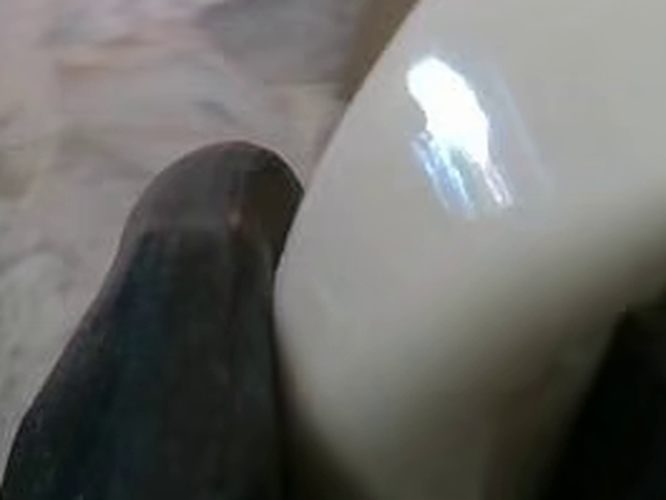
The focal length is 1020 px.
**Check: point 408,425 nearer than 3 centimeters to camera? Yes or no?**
no

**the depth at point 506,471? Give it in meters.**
approx. 0.067 meters

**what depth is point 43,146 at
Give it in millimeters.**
approx. 1067 millimeters

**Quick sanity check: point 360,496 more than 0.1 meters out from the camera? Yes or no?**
no

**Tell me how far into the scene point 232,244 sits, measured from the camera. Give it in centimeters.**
approx. 6.7 centimeters

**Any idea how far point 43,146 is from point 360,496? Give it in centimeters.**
approx. 105.5 centimeters

